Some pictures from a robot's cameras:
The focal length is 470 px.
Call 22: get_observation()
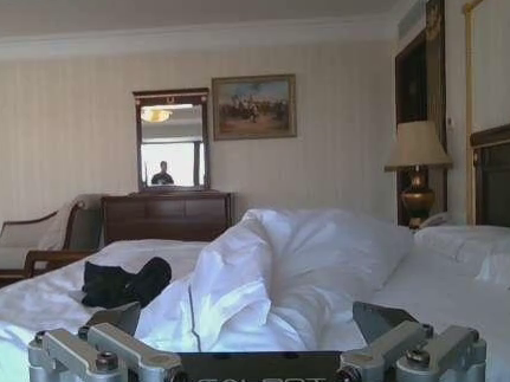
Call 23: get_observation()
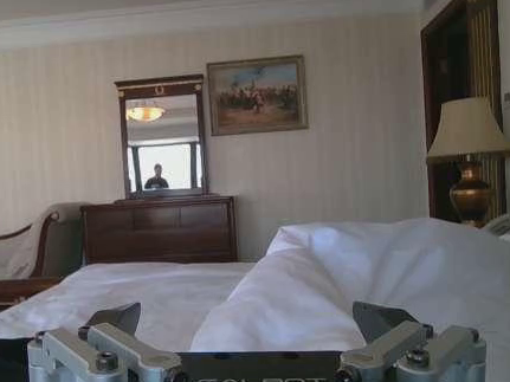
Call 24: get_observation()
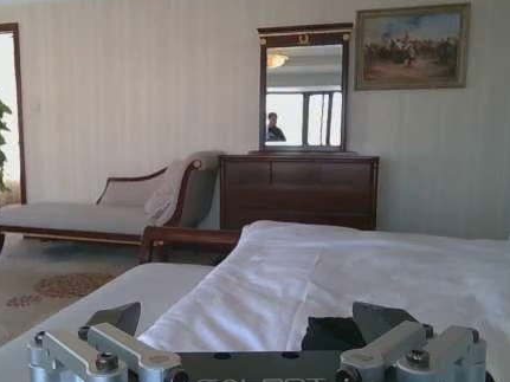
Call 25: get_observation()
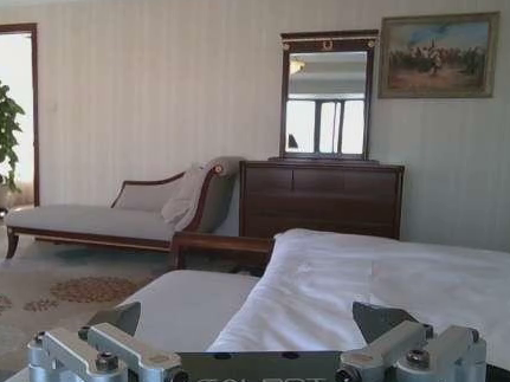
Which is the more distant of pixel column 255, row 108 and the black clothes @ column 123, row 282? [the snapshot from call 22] pixel column 255, row 108
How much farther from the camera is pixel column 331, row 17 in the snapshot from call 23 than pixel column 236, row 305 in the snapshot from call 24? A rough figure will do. 286 centimetres
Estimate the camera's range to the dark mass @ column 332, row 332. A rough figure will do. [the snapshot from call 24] 67 centimetres
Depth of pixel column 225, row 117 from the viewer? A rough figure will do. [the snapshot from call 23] 388 centimetres
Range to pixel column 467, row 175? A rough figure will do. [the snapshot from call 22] 292 centimetres
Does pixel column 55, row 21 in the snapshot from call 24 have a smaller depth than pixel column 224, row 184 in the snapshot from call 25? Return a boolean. false
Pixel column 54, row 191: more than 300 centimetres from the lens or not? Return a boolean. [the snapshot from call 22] true
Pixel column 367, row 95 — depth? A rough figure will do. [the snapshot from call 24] 375 centimetres
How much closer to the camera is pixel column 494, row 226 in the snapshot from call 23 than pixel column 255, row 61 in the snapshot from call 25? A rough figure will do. 162 centimetres
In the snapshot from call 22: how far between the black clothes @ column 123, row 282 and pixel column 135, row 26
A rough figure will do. 374 centimetres
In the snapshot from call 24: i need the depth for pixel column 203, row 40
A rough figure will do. 396 centimetres
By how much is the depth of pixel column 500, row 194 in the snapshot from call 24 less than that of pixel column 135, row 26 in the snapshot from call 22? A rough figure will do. 77 centimetres
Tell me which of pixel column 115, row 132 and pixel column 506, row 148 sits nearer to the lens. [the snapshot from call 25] pixel column 506, row 148
